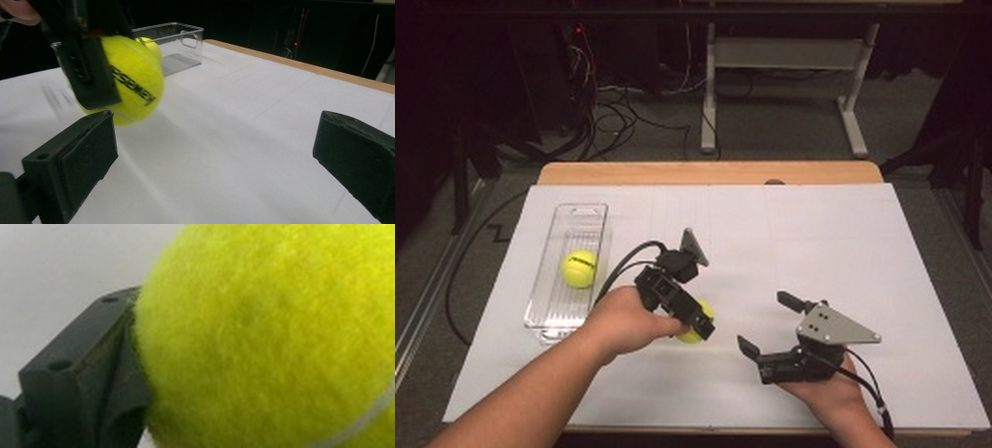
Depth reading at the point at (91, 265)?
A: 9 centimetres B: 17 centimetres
B
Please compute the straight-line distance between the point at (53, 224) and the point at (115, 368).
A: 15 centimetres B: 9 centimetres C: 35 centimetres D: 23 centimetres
B
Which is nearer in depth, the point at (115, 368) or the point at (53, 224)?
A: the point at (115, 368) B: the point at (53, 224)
A
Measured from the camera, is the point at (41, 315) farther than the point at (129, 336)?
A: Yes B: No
A
